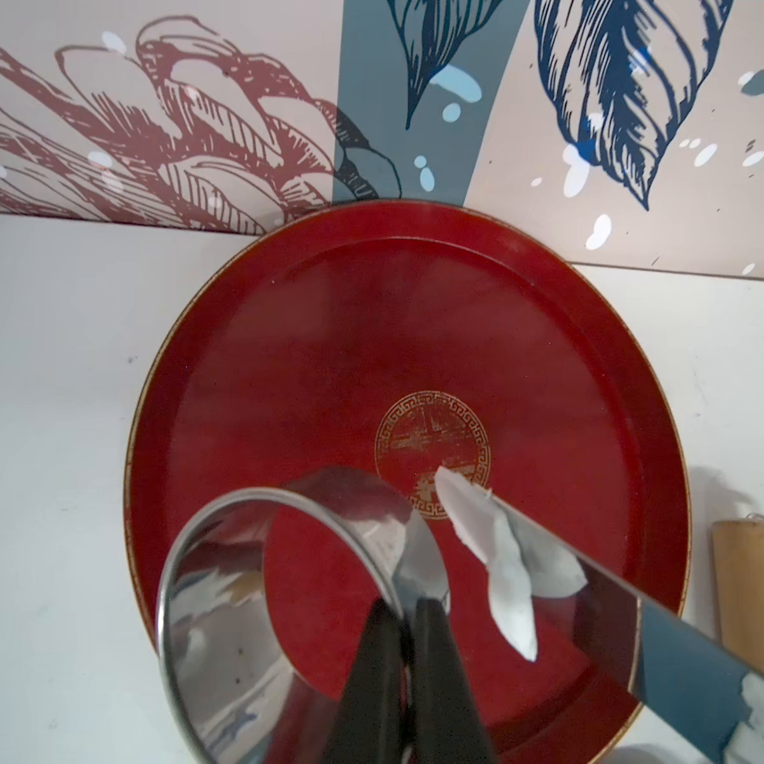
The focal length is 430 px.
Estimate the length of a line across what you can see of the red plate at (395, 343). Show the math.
Physical span ≈ 30.2 cm
Edges: (156, 359), (688, 563)
Span in pixels = √((688 − 156)² + (563 − 359)²) = 570 px
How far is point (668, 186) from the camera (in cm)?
30.2
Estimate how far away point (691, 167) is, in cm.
29.1
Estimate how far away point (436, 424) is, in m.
0.258
